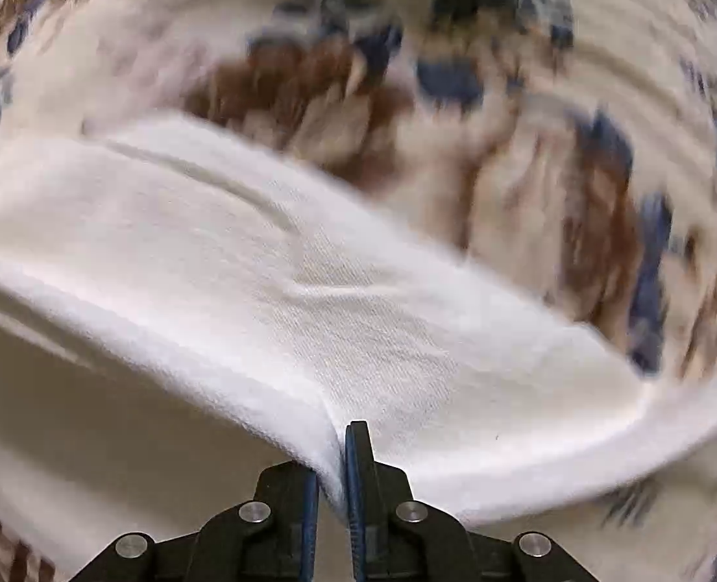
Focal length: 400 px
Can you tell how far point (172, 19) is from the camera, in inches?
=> 9.0 in.
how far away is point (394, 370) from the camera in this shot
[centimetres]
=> That's 14.0 cm.
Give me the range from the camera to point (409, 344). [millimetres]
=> Roughly 143 mm.
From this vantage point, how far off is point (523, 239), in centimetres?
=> 21.7 cm.
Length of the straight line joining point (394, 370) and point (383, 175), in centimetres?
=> Roughly 12.3 cm.
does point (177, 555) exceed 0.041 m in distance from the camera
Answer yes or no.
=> yes
